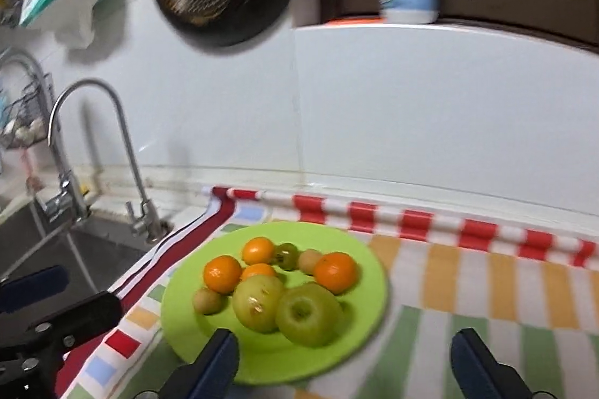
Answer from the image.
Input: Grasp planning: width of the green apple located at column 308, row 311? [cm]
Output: approx. 4.7cm
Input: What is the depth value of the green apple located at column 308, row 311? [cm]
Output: approx. 24.2cm
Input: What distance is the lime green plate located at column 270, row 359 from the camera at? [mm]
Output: approx. 248mm
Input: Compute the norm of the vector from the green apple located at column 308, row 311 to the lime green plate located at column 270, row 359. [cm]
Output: approx. 5.4cm
